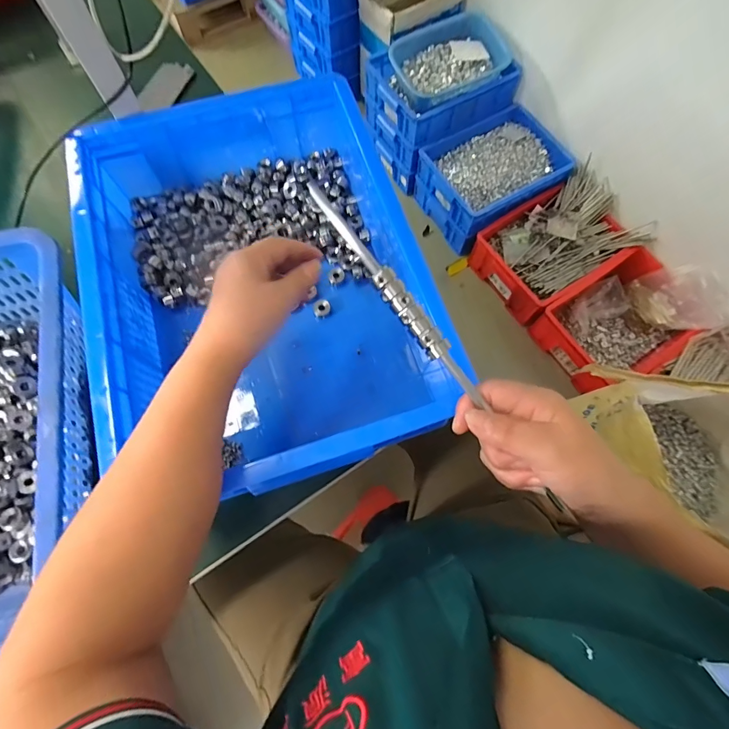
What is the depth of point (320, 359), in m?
0.367
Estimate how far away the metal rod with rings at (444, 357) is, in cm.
29.5
